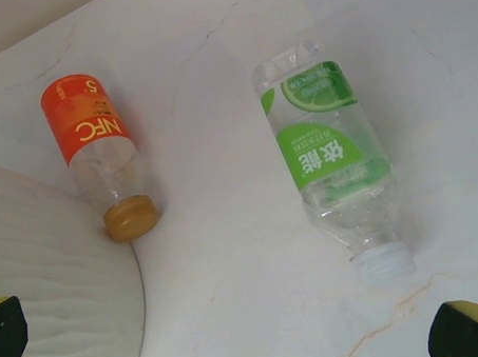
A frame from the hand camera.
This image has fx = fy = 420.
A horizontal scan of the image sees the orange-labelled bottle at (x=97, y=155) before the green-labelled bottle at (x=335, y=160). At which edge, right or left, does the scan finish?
Right.

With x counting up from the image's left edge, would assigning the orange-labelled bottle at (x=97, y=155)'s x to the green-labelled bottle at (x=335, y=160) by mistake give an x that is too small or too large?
Too small.

